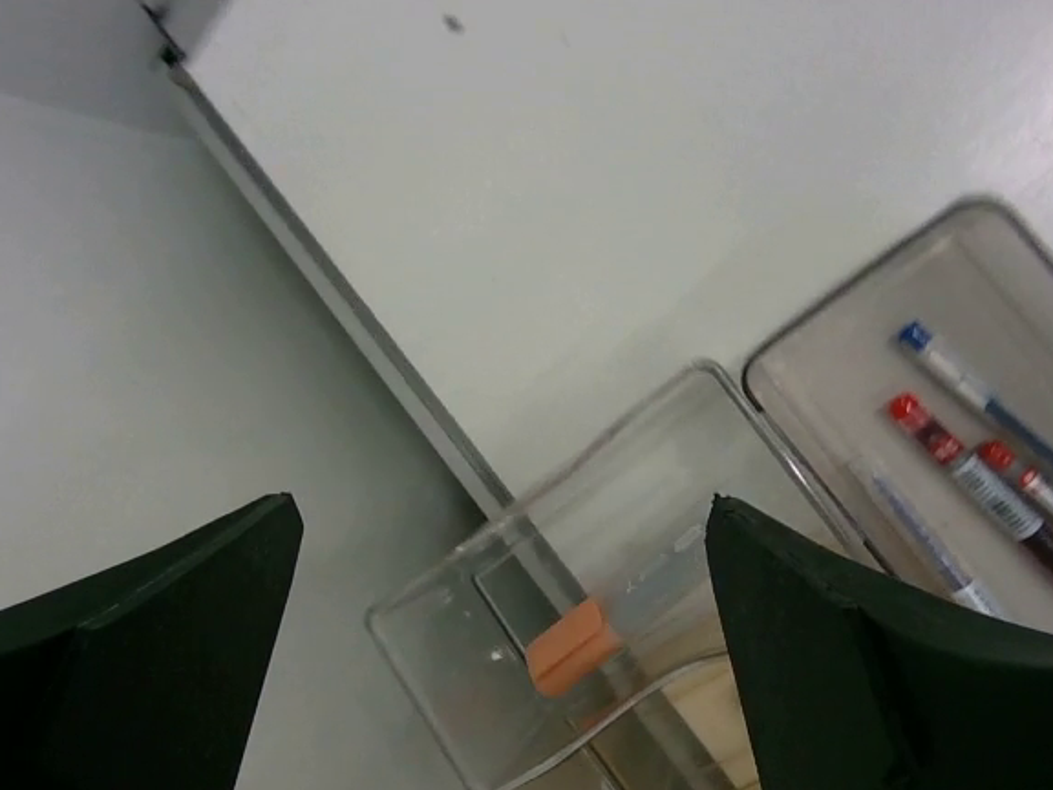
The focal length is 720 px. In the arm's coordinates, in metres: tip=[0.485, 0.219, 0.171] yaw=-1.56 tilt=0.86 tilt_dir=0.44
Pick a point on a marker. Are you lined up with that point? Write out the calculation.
Marker: at (920, 344)
Where the gripper would land if it went straight down: (668, 439)
Offset right in the picture: about 0.084 m
Offset up in the picture: about 0.035 m
Picture right, in the arm's axes = (cos(yaw), sin(yaw)) = (cos(-1.56), sin(-1.56)) = (0.011, -1.000)
Picture up, in the arm's axes = (-sin(yaw), cos(yaw)) = (1.000, 0.011)
Move = offset right * picture right + offset up * picture up = 0.084 * (0.011, -1.000) + 0.035 * (1.000, 0.011) = (0.036, -0.084) m
Target = tip + move = (0.485, 0.219) + (0.036, -0.084) = (0.521, 0.135) m
Length of the move = sqrt(0.036^2 + (-0.084)^2) = 0.091 m
Lined up (within 0.02 m)? 0.091 >= 0.02, so no
